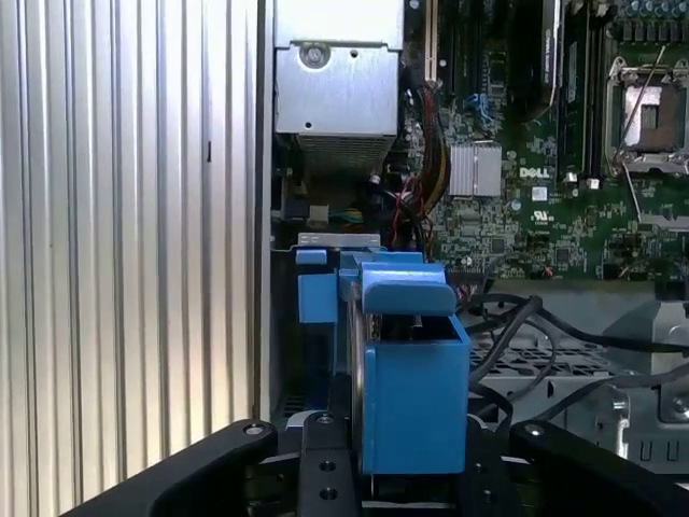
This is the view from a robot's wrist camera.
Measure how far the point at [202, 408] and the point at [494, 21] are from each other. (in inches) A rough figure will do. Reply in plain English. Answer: Just about 17 in.
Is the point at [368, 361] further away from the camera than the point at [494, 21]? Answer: No
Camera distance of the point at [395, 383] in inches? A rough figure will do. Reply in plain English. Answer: It's roughly 4 in from the lens.
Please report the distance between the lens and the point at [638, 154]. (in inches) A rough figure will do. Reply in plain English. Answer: Close to 14 in.
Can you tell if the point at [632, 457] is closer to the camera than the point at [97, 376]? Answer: Yes
